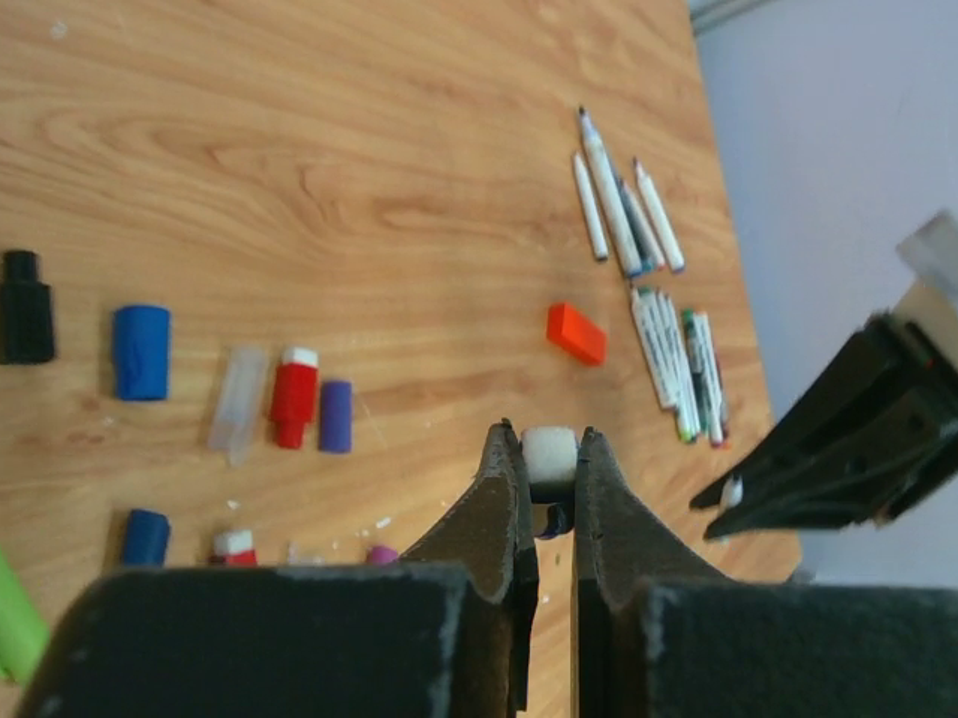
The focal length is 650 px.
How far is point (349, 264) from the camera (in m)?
0.302
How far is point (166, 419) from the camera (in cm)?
22.5
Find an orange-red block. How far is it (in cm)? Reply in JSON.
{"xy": [577, 335], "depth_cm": 42.8}
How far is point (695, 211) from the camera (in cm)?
68.6
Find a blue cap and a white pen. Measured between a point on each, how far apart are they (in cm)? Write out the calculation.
Blue cap: at (139, 322), depth ~ 21.1 cm
White pen: at (656, 208), depth ~ 58.1 cm
Difference in the image plane ~ 25.6 cm
Depth difference = 58.1 - 21.1 = 37.0 cm
Straight-line distance = sqrt(difference in the image plane**2 + depth difference**2) = sqrt(25.6**2 + 37.0**2) = 45.0 cm
